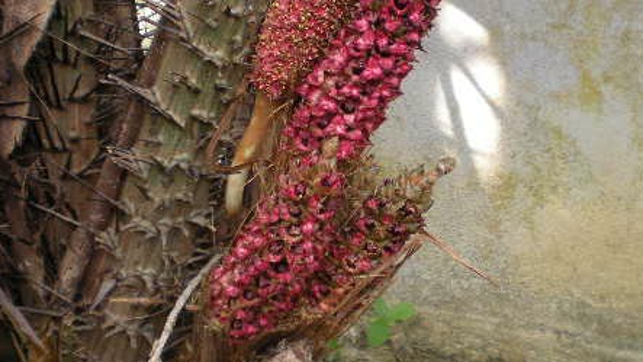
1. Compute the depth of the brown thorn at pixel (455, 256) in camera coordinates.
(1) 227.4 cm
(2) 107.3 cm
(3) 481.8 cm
2
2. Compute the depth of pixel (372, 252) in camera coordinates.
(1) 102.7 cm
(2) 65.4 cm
1
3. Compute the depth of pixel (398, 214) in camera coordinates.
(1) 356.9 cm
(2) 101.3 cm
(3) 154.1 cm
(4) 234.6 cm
2
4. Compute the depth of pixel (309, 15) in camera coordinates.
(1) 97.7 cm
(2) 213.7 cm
1
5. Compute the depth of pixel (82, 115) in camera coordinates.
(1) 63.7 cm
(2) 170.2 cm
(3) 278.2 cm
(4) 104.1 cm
4
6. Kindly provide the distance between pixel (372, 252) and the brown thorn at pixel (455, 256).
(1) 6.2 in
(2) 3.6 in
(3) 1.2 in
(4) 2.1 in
2
